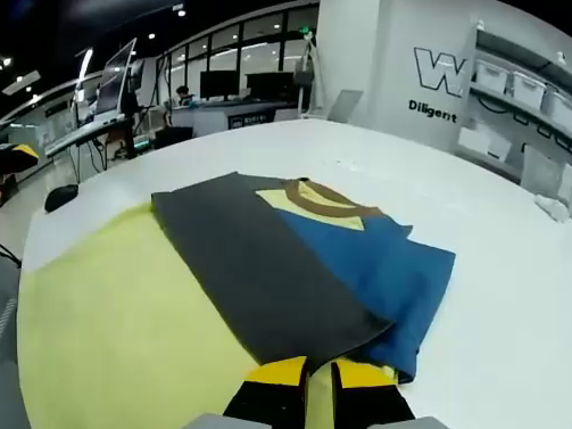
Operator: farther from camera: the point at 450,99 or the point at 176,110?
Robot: point at 176,110
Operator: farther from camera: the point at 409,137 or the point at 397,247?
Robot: point at 409,137
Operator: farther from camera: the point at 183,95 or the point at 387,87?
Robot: point at 183,95
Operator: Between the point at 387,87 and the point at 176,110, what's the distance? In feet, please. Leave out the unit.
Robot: 7.7
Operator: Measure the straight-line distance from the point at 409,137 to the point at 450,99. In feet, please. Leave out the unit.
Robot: 2.1
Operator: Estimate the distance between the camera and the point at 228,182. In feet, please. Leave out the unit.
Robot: 1.2
